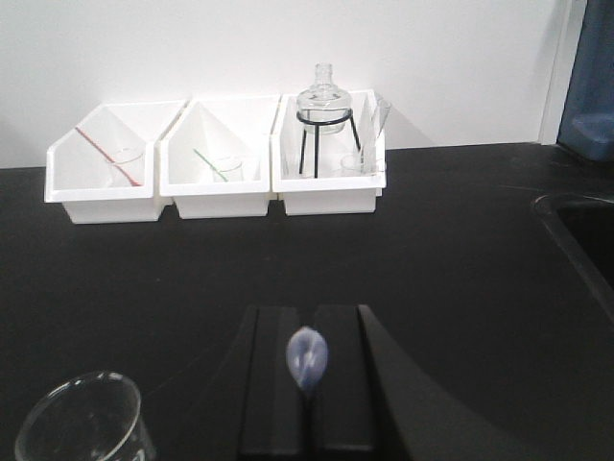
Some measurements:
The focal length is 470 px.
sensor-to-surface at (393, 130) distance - 84.0 cm
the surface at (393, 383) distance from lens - 8.3 cm
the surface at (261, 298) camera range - 54.5 cm
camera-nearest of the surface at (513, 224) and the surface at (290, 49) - The surface at (513, 224)
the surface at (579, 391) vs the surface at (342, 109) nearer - The surface at (579, 391)
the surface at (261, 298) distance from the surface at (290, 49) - 42.8 cm
